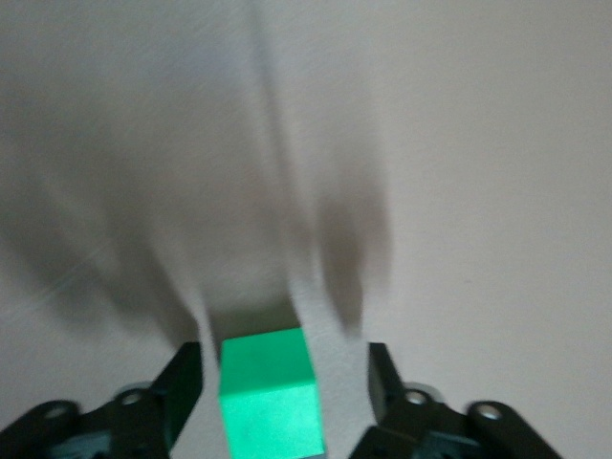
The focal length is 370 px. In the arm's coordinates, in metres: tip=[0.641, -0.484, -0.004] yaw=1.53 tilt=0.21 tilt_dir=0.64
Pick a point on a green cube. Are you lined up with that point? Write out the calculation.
Green cube: at (267, 393)
Where the gripper would land: (285, 373)
Offset right in the picture ≈ -0.009 m
Offset up in the picture ≈ 0.017 m, ignoring height (the point only appears below the landing spot because of the viewpoint)
Picture right, in the arm's axes = (cos(yaw), sin(yaw)) = (cos(1.53), sin(1.53)) = (0.041, 0.999)
Picture up, in the arm's axes = (-sin(yaw), cos(yaw)) = (-0.999, 0.041)
Move = offset right × picture right + offset up × picture up = -0.009 × (0.041, 0.999) + 0.017 × (-0.999, 0.041) = (-0.017, -0.008) m
Goal = tip + move = (0.641, -0.484) + (-0.017, -0.008) = (0.624, -0.492) m
Distance to move = √((-0.017)² + (-0.008)²) = 0.019 m
Lined up (within 0.02 m)? 0.019 < 0.02, so yes
